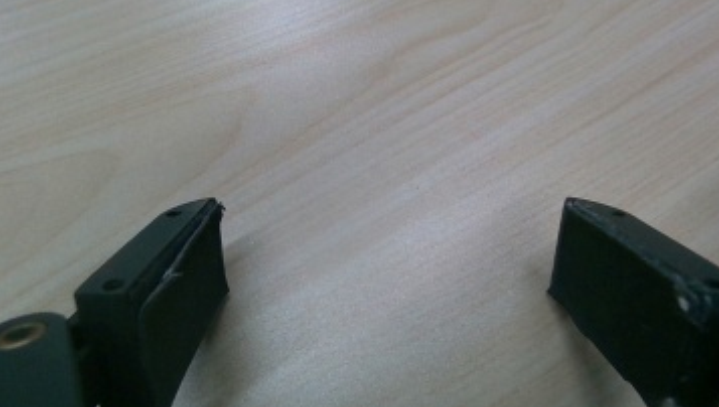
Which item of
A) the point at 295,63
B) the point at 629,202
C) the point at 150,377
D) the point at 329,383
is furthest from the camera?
the point at 295,63

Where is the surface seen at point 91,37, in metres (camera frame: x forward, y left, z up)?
(0.140, 0.089, 0.055)

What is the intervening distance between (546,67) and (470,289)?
3.12 inches

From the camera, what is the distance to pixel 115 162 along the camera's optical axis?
118mm

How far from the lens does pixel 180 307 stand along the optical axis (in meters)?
0.071

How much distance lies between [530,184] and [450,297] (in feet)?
0.129

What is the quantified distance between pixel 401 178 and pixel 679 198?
7.3 centimetres

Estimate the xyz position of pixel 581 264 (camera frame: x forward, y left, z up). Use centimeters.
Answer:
(8.3, -4.2, -1.2)

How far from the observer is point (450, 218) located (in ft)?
0.368

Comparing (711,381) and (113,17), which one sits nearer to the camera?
(711,381)

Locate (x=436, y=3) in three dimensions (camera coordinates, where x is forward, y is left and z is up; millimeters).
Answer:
(152, -27, 70)

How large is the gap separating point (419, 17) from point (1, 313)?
145 millimetres

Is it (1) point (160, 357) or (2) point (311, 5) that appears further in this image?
(2) point (311, 5)

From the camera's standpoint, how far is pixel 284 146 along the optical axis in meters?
0.122

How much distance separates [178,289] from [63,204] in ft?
0.210

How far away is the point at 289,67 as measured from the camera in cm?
13.6

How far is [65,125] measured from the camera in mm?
123

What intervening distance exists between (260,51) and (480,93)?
0.070 metres

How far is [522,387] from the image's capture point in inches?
3.68

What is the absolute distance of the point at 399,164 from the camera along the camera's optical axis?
0.120m

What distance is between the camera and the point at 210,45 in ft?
0.459

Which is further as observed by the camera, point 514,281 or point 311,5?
point 311,5

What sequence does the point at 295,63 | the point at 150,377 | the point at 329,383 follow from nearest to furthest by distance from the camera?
the point at 150,377, the point at 329,383, the point at 295,63
